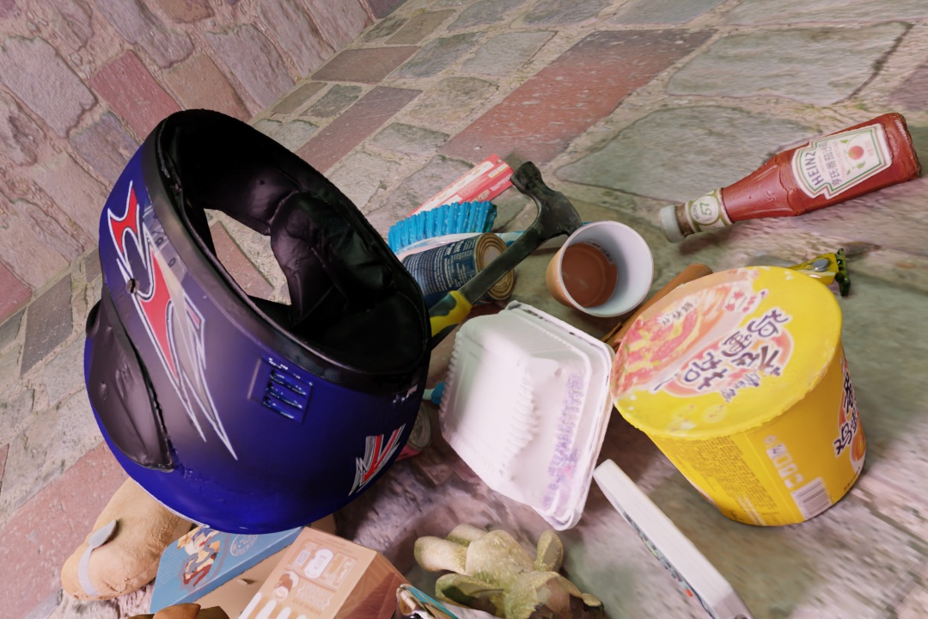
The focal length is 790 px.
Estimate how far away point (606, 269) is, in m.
0.655
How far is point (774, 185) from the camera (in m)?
0.645
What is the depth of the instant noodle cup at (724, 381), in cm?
48.9
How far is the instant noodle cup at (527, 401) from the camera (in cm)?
59.4
